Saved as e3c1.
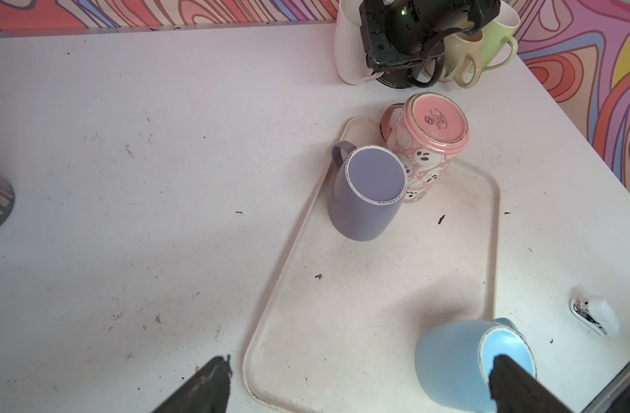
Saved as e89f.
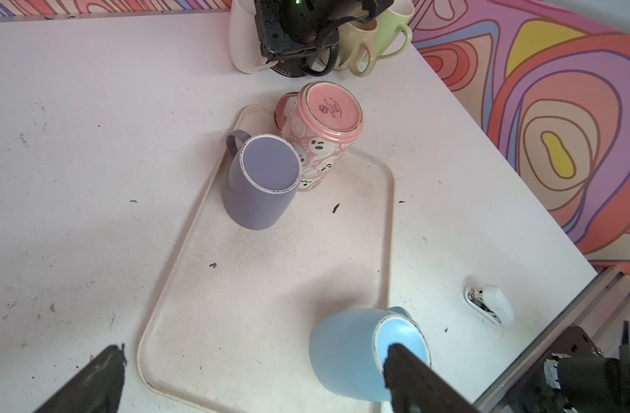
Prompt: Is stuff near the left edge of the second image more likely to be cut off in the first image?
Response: no

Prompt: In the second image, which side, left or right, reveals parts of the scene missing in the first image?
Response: right

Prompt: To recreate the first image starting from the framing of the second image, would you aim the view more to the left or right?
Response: left

